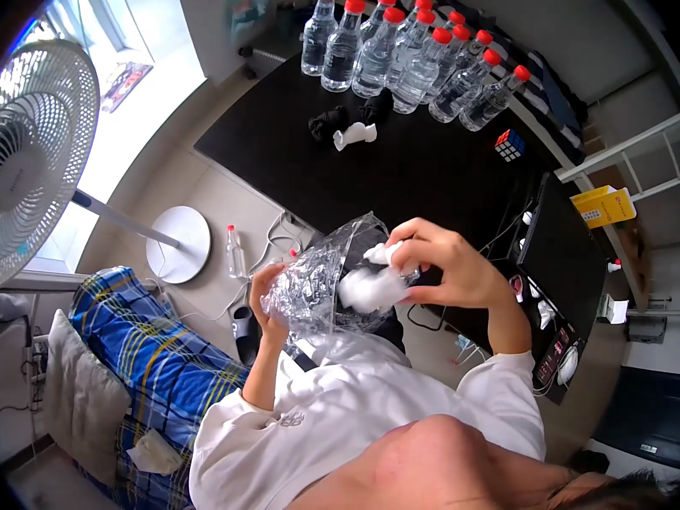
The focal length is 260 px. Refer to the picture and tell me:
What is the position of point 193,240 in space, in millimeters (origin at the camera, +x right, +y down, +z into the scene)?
(-656, -72, 1042)

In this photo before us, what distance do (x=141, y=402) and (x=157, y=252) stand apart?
0.706 m

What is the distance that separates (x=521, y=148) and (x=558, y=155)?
113.0 cm

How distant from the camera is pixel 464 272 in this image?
0.250m

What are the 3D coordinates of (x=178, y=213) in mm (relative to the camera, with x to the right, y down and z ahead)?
(-745, -202, 1031)

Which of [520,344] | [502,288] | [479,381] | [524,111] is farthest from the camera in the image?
[524,111]

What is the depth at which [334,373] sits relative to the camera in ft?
1.671

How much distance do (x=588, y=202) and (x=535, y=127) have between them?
0.870m

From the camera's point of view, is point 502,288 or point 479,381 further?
point 479,381

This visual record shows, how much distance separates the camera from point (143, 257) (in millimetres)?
1025

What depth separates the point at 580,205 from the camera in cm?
50.2

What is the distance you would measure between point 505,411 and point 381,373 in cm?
29.2

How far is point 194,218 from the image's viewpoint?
1060 millimetres

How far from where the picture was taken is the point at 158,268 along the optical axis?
40.12 inches

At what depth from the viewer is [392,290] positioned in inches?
10.18

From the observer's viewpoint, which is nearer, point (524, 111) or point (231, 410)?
point (231, 410)

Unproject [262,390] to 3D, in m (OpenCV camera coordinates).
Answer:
(-0.142, 0.239, 0.408)

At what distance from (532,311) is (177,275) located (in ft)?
4.345

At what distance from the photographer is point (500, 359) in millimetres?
363

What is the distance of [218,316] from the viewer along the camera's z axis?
1064mm

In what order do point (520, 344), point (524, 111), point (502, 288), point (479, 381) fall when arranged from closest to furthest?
point (502, 288), point (520, 344), point (479, 381), point (524, 111)

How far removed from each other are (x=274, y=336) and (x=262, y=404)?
0.157 meters
